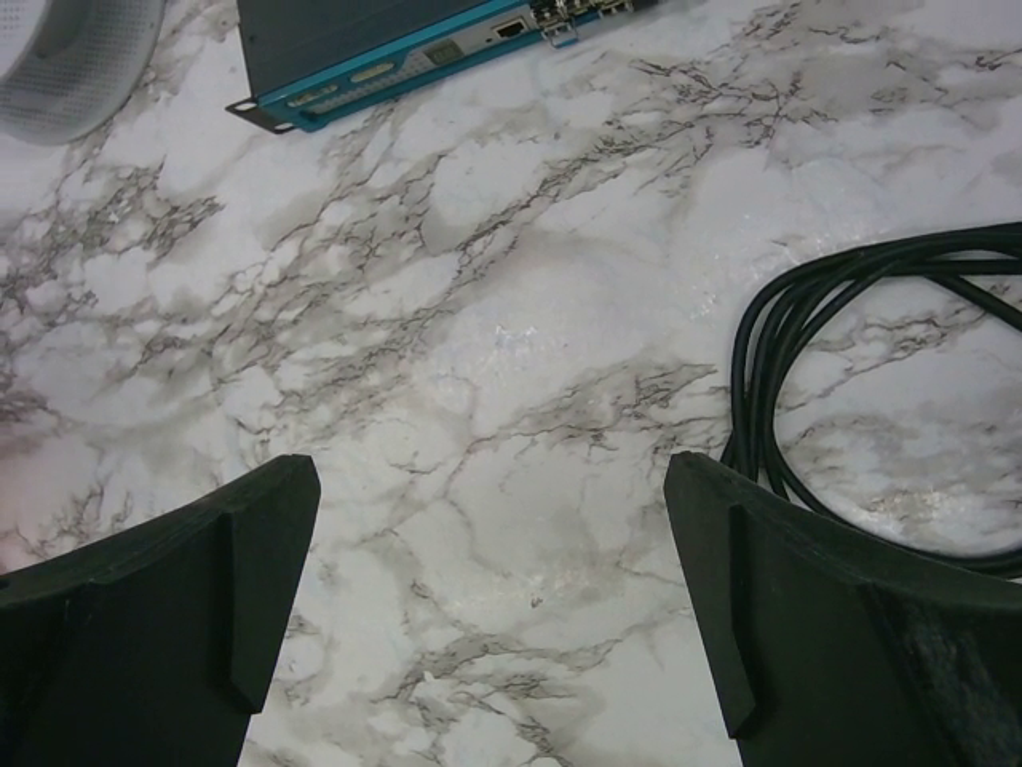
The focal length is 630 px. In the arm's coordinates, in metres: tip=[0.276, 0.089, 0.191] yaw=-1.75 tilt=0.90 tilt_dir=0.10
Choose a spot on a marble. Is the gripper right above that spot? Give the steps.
Marble: pixel (470, 294)
Where the gripper would land: (619, 419)
Offset right in the image ≈ -0.079 m
Offset up in the image ≈ 0.067 m
Image right, in the arm's axes = (cos(yaw), sin(yaw)) = (cos(-1.75), sin(-1.75)) = (-0.178, -0.984)
Image up, in the arm's axes = (-sin(yaw), cos(yaw)) = (0.984, -0.178)
Move = offset right × image right + offset up × image up = -0.079 × (-0.178, -0.984) + 0.067 × (0.984, -0.178) = (0.080, 0.066) m
New position = tip + move = (0.276, 0.089) + (0.080, 0.066) = (0.356, 0.155) m
Distance to move = √(0.080² + 0.066²) = 0.104 m
Lined up (within 0.02 m)? 0.104 ≥ 0.02, so no
